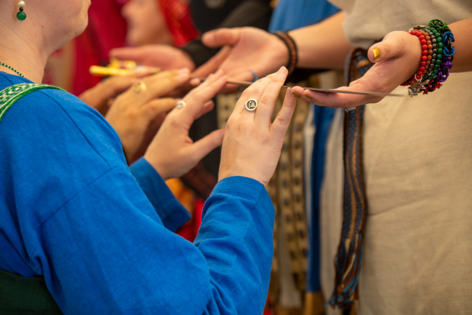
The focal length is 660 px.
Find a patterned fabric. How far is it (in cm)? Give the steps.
Location: (351, 196)
Edge pixels: (346, 307), (359, 48)
Size in pixels = sqrt((359 - 346)^2 + (307 - 48)^2) = 259 px
Actual size: about 39.9 cm
Depth = focal length * actual size / size in pixels = 660 * 39.9 / 259 = 101.7 cm
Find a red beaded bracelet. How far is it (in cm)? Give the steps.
Location: (424, 56)
Edge pixels: (417, 80), (426, 32)
Size in pixels = sqrt((426 - 417)^2 + (80 - 32)^2) = 49 px
Actual size: about 6.2 cm
Depth = focal length * actual size / size in pixels = 660 * 6.2 / 49 = 83.5 cm
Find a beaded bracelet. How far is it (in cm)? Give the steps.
Location: (432, 57)
Edge pixels: (423, 93), (440, 20)
Size in pixels = sqrt((440 - 423)^2 + (93 - 20)^2) = 75 px
Actual size: about 9.4 cm
Depth = focal length * actual size / size in pixels = 660 * 9.4 / 75 = 82.7 cm
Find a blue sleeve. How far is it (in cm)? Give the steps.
Location: (159, 195)
Edge pixels: (136, 161), (181, 225)
Size in pixels = sqrt((181 - 136)^2 + (225 - 161)^2) = 78 px
Actual size: about 12.3 cm
Depth = focal length * actual size / size in pixels = 660 * 12.3 / 78 = 104.1 cm
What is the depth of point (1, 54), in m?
0.803
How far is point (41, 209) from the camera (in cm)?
72.2
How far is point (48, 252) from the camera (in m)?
0.734
